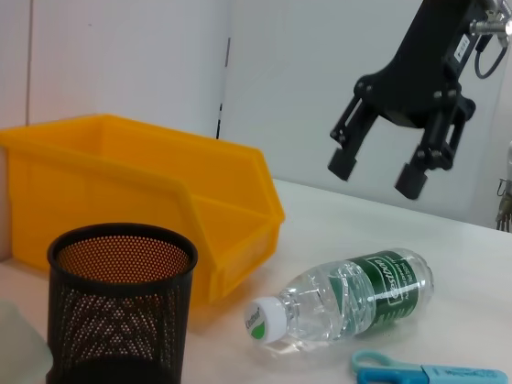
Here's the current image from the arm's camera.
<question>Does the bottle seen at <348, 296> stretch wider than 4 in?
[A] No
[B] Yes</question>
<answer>[A]</answer>
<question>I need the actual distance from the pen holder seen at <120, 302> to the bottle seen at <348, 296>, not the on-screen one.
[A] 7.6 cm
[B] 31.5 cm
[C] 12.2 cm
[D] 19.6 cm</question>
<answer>[D]</answer>
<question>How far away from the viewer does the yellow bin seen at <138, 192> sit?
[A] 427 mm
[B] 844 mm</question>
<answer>[A]</answer>
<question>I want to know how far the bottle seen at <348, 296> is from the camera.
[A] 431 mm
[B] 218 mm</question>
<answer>[A]</answer>
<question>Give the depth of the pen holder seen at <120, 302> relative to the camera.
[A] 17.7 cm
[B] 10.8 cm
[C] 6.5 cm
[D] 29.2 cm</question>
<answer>[D]</answer>
